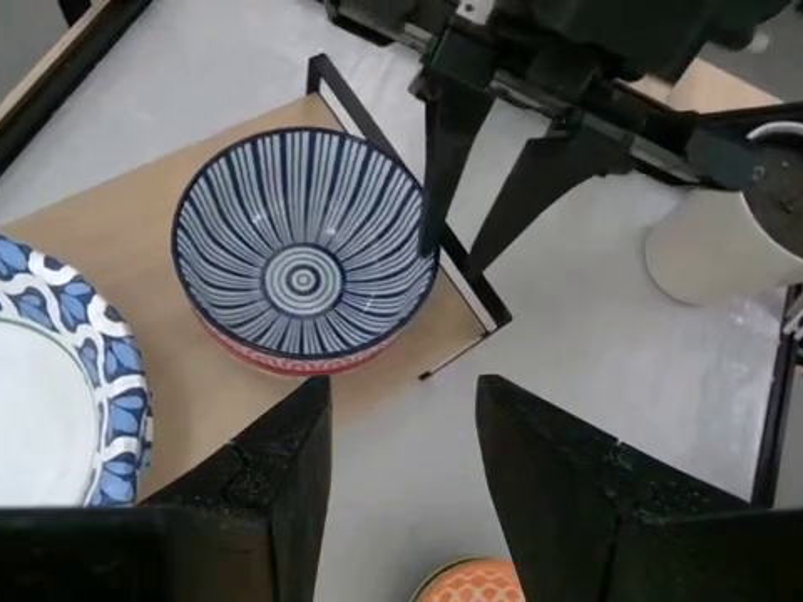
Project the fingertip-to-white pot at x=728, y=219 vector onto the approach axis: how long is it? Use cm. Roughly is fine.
34 centimeters

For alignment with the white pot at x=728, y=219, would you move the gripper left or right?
right

